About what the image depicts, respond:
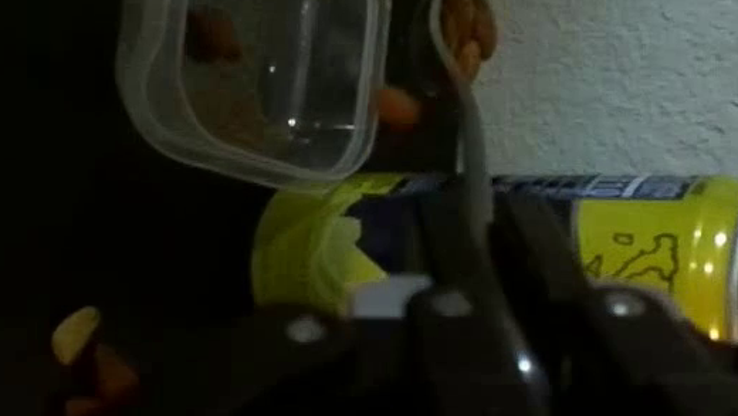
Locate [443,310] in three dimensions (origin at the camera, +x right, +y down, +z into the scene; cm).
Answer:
(0.9, 1.2, 12.7)

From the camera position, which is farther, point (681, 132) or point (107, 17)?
point (681, 132)

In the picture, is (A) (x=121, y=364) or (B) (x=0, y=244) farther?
(A) (x=121, y=364)

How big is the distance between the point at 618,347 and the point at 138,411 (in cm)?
5.5

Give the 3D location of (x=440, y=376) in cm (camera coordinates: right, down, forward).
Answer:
(0.7, 1.7, 10.7)

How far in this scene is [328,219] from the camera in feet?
0.963

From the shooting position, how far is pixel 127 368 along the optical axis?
10.80 inches

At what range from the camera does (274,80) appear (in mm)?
303

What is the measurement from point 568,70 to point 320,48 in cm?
12.5

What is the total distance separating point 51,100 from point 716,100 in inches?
8.92

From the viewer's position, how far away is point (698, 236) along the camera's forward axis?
23.6 centimetres

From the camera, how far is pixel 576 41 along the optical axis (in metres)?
0.400

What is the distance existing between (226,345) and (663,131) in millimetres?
287

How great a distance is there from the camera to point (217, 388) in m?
0.108

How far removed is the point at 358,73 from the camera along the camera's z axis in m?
0.313

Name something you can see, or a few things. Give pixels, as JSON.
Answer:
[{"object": "small transparent plastic bowl", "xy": [152, 33]}, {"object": "silver metal spoon", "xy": [474, 165]}]

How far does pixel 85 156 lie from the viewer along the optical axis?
0.873 feet

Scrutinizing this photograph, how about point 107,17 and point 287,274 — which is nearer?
point 107,17
